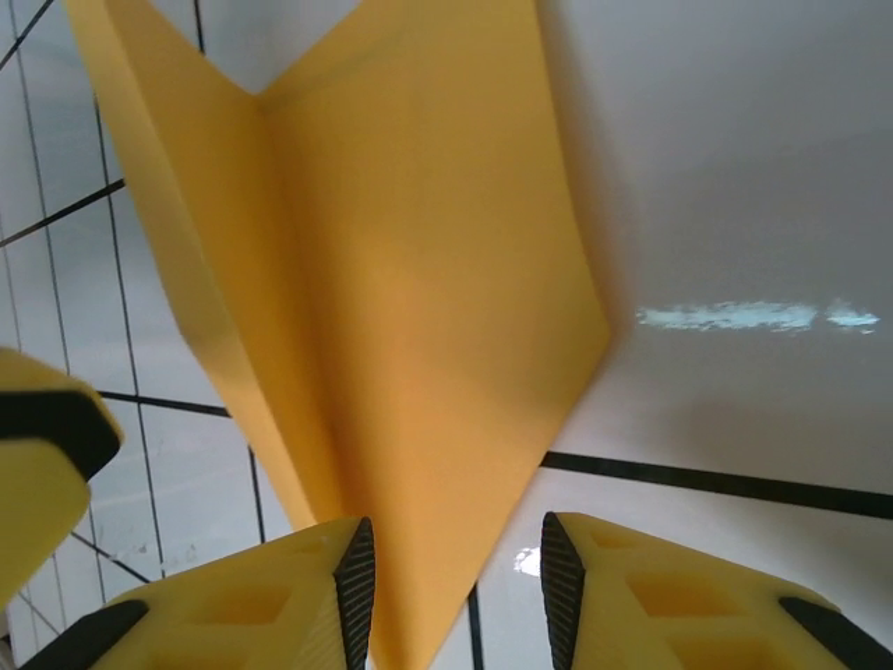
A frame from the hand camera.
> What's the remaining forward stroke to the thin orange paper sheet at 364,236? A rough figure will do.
Roughly 3 inches
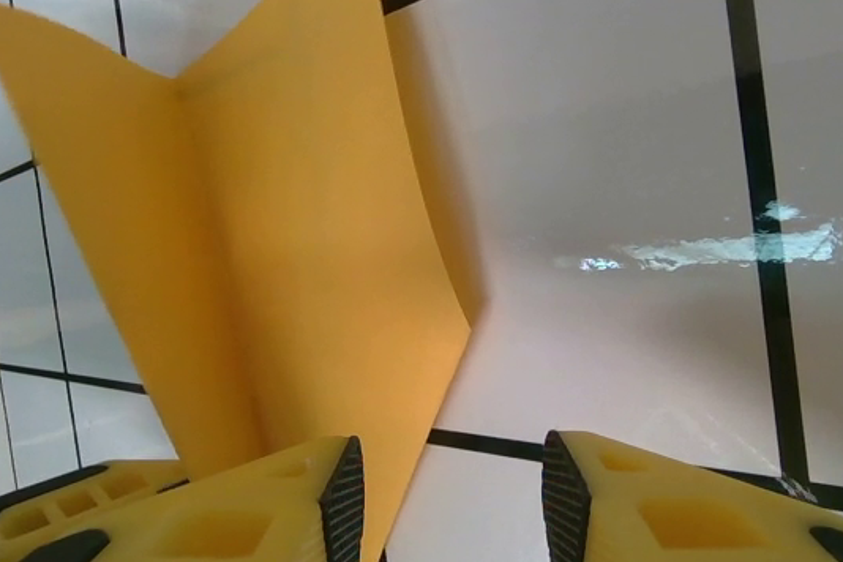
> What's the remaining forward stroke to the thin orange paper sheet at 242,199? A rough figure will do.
Roughly 4 inches
